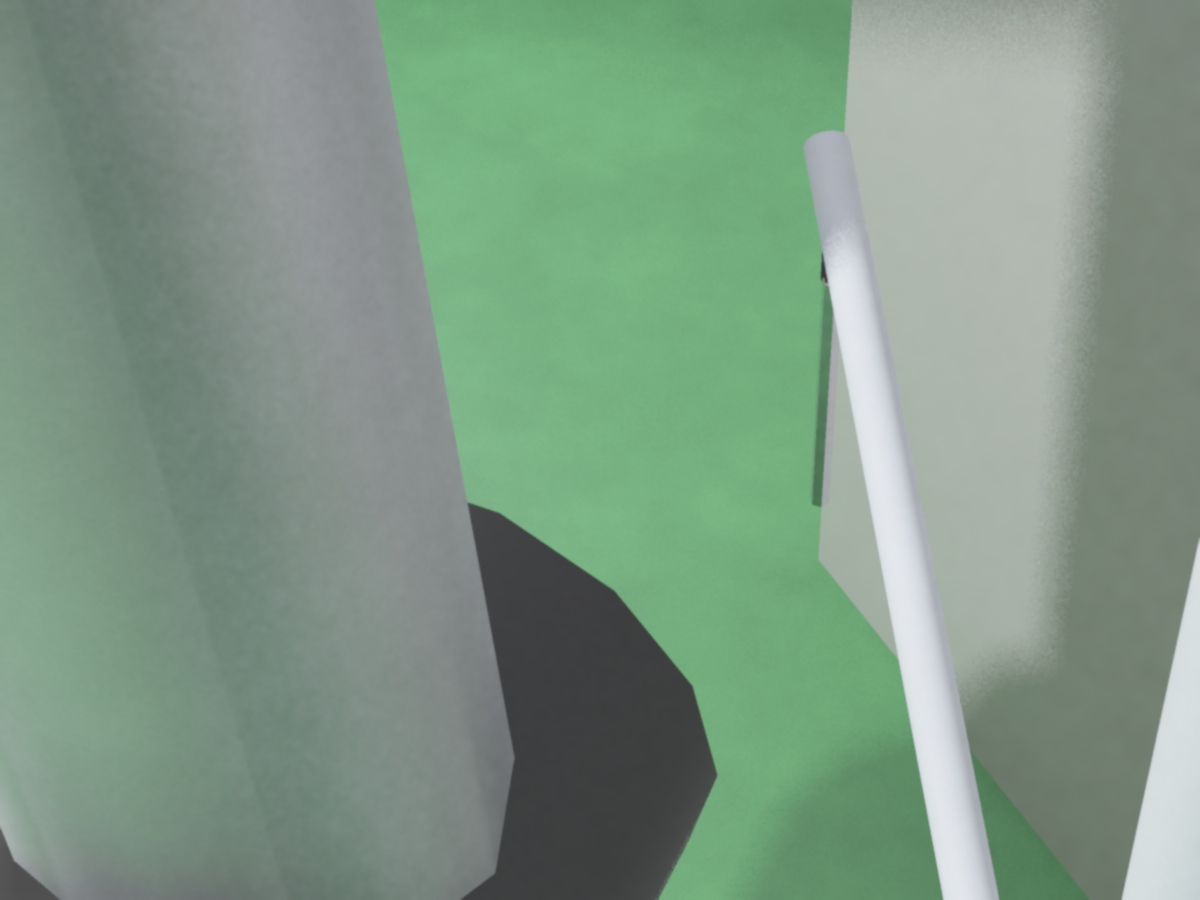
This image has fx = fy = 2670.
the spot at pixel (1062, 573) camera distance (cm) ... 62.3
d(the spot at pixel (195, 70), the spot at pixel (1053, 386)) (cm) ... 32.7
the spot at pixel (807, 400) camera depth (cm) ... 79.9
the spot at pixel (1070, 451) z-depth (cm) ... 59.8
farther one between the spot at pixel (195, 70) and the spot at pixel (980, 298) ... spot at pixel (980, 298)
